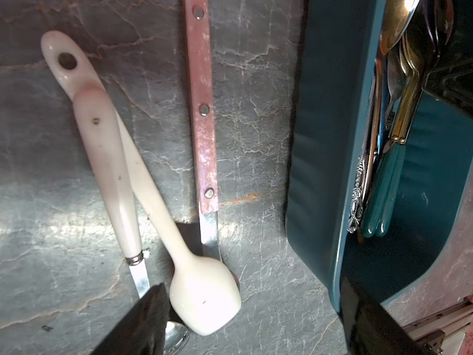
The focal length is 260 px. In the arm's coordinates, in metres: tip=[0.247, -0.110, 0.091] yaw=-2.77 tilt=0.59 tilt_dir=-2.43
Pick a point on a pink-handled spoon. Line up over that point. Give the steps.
Pink-handled spoon: at (202, 101)
Going straight down, the gripper lands at: (186, 205)
Gap right in the picture ≈ 0.010 m
Gap up in the picture ≈ 0.061 m
Picture right, in the arm's axes = (cos(yaw), sin(yaw)) = (cos(-2.77), sin(-2.77)) = (-0.932, -0.363)
Picture up, in the arm's axes = (-sin(yaw), cos(yaw)) = (0.363, -0.932)
Move = gap right × picture right + gap up × picture up = 0.010 × (-0.932, -0.363) + 0.061 × (0.363, -0.932) = (0.013, -0.060) m
Goal = tip + move = (0.247, -0.110) + (0.013, -0.060) = (0.260, -0.170) m
Length of the move = √(0.013² + (-0.060)²) = 0.061 m
Lined up before the move (within 0.02 m)? 0.061 ≥ 0.02, so no
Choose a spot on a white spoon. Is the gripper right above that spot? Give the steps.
White spoon: at (206, 300)
Going straight down, the gripper lands at: (186, 205)
Gap right in the picture ≈ -0.001 m
Gap up in the picture ≈ -0.046 m
Picture right, in the arm's axes = (cos(yaw), sin(yaw)) = (cos(-2.77), sin(-2.77)) = (-0.932, -0.363)
Picture up, in the arm's axes = (-sin(yaw), cos(yaw)) = (0.363, -0.932)
Move = gap right × picture right + gap up × picture up = -0.001 × (-0.932, -0.363) + (-0.046) × (0.363, -0.932) = (-0.016, 0.043) m
Goal = tip + move = (0.247, -0.110) + (-0.016, 0.043) = (0.231, -0.067) m
Length of the move = √((-0.016)² + 0.043²) = 0.046 m
Lined up (within 0.02 m)? 0.046 ≥ 0.02, so no
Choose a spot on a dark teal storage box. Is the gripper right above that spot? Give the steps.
Dark teal storage box: at (320, 122)
Going straight down, the gripper lands at: (186, 205)
Gap right in the picture ≈ 0.072 m
Gap up in the picture ≈ 0.047 m
Picture right, in the arm's axes = (cos(yaw), sin(yaw)) = (cos(-2.77), sin(-2.77)) = (-0.932, -0.363)
Picture up, in the arm's axes = (-sin(yaw), cos(yaw)) = (0.363, -0.932)
Move = gap right × picture right + gap up × picture up = 0.072 × (-0.932, -0.363) + 0.047 × (0.363, -0.932) = (-0.050, -0.070) m
Goal = tip + move = (0.247, -0.110) + (-0.050, -0.070) = (0.197, -0.180) m
Length of the move = √((-0.050)² + (-0.070)²) = 0.086 m
Lined up (within 0.02 m)? 0.086 ≥ 0.02, so no
